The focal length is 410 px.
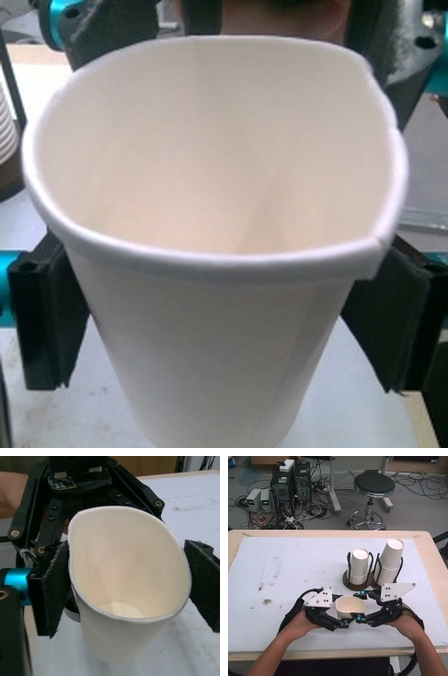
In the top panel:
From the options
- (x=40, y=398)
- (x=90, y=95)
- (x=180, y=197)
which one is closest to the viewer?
(x=90, y=95)

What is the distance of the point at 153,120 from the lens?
89mm

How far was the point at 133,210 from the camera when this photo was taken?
94 mm

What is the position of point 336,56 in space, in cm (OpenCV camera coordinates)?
(2.1, -3.1, 7.9)

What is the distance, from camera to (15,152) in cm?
26.5

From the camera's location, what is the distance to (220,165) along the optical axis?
0.317 ft

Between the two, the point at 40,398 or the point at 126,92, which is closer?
the point at 126,92

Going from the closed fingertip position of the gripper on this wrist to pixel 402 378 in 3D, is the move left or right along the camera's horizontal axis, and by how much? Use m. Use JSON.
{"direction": "right", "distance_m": 0.039}

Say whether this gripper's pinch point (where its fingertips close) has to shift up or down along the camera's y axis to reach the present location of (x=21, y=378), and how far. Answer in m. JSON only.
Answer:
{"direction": "down", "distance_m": 0.058}

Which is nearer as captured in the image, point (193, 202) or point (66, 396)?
point (193, 202)

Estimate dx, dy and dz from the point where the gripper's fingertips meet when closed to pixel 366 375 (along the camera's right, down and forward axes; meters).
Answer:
(0.064, 0.057, 0.064)

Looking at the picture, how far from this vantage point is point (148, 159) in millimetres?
92

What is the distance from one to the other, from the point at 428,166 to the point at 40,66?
1.284m

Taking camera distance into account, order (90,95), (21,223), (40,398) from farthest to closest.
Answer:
(21,223) → (40,398) → (90,95)

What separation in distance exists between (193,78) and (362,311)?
0.063 metres

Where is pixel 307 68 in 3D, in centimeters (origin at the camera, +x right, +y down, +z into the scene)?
(1.6, -3.1, 8.2)

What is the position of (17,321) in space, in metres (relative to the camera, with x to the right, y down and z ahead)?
(-0.040, 0.019, 0.074)

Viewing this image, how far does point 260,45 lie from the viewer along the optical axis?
0.276ft

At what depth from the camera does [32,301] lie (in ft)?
0.239

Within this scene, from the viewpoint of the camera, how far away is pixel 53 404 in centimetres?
15.5

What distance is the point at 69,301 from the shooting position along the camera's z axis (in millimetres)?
81

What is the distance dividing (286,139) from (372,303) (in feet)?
0.128

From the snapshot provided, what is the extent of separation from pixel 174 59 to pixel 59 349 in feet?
0.211

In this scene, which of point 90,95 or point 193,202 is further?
point 193,202

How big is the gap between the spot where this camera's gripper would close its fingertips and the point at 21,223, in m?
0.166

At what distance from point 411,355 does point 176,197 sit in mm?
60
